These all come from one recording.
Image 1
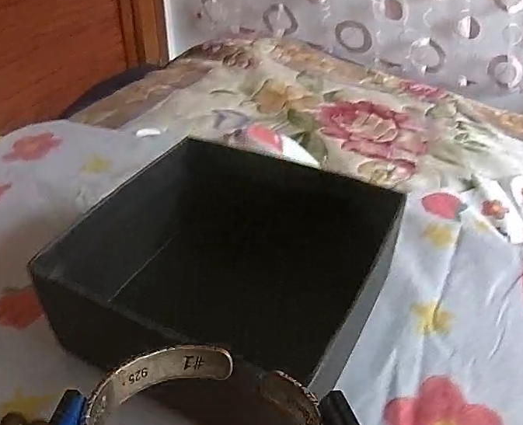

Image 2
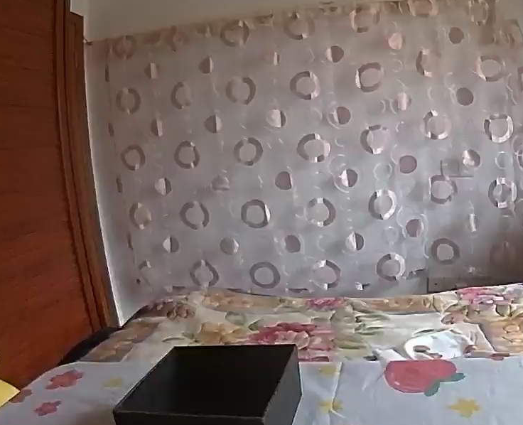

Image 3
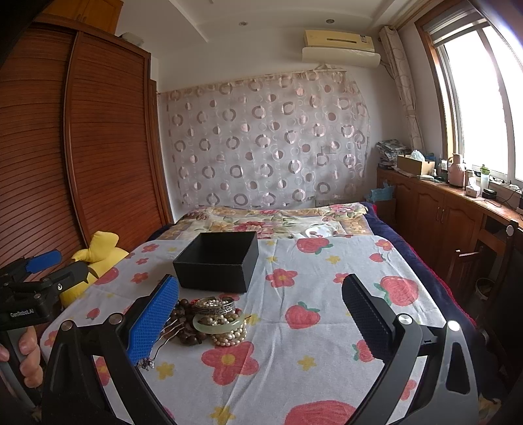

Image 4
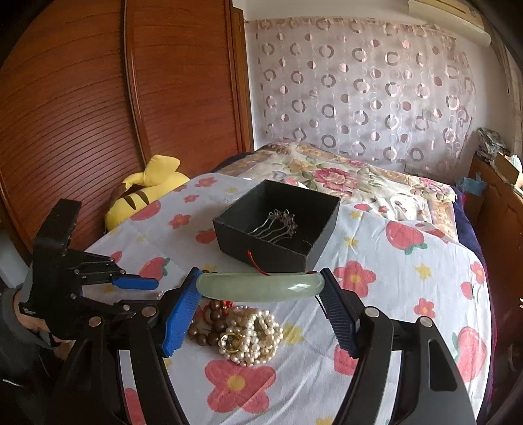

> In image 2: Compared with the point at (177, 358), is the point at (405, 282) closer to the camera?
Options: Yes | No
No
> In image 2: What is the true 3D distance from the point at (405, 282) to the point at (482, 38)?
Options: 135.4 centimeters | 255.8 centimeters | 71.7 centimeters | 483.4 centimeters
135.4 centimeters
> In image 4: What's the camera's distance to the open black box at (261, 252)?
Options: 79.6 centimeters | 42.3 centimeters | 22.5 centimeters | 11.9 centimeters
22.5 centimeters
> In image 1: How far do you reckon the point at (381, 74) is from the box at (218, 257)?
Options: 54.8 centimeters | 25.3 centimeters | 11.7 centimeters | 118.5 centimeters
118.5 centimeters
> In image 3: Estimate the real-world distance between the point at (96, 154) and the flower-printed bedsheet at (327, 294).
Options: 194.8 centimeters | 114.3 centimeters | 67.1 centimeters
114.3 centimeters
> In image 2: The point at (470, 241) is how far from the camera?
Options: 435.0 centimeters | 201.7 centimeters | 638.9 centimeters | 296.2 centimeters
201.7 centimeters
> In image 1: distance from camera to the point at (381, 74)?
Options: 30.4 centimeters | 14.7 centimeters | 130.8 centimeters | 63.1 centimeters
130.8 centimeters
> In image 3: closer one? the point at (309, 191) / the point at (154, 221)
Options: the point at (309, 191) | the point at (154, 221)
the point at (154, 221)
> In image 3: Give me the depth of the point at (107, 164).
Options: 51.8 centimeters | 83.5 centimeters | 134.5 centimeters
83.5 centimeters
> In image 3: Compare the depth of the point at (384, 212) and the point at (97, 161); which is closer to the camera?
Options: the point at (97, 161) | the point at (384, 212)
the point at (97, 161)
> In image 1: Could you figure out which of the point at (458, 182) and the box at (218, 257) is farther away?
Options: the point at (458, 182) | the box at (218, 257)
the point at (458, 182)
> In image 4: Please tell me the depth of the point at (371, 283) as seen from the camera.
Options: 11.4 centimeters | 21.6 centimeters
21.6 centimeters
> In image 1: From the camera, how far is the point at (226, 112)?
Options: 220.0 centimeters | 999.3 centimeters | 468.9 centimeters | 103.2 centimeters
103.2 centimeters
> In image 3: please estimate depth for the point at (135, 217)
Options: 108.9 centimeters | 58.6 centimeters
108.9 centimeters
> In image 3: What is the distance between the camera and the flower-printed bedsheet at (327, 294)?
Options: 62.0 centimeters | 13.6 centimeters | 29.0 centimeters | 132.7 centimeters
29.0 centimeters
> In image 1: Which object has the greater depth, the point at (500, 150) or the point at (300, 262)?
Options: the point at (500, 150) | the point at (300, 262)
the point at (500, 150)
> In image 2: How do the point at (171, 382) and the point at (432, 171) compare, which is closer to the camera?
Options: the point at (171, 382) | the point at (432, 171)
the point at (171, 382)
